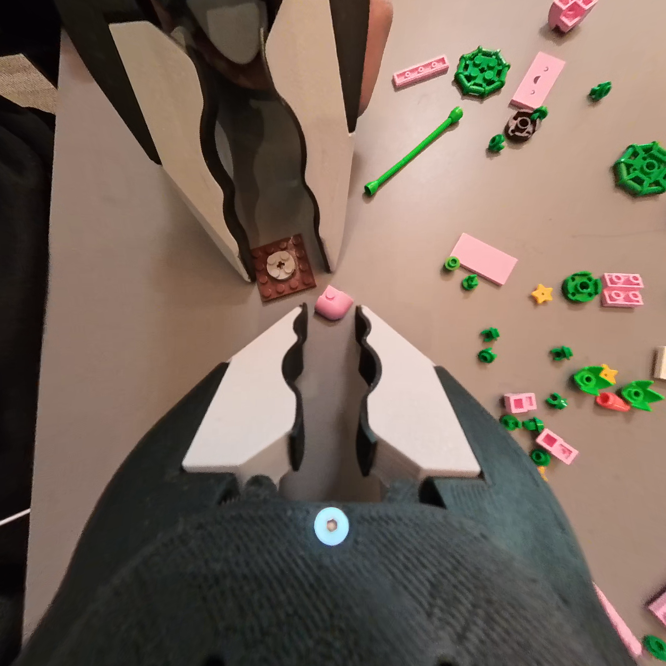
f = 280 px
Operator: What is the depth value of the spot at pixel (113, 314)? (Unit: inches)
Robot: 6.7 in
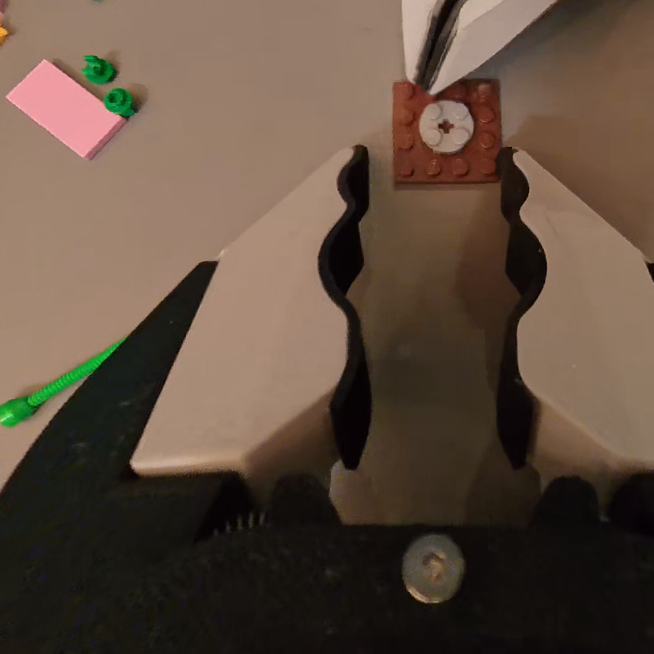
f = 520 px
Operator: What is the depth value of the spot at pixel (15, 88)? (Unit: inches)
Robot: 6.7 in
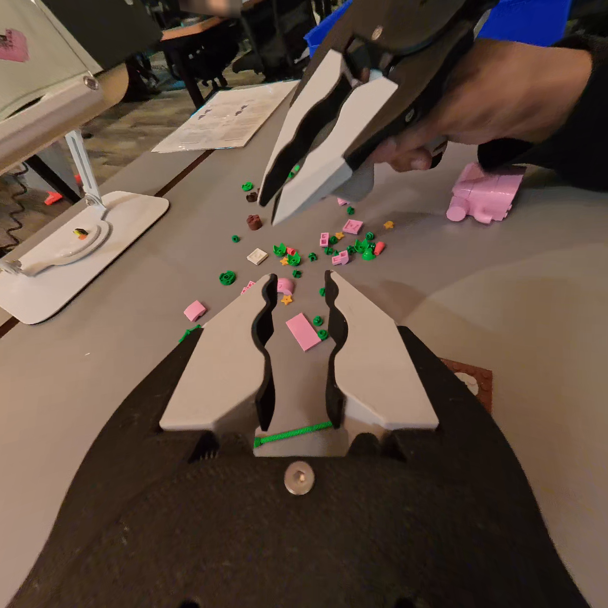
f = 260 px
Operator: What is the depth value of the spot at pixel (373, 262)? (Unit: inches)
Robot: 9.3 in
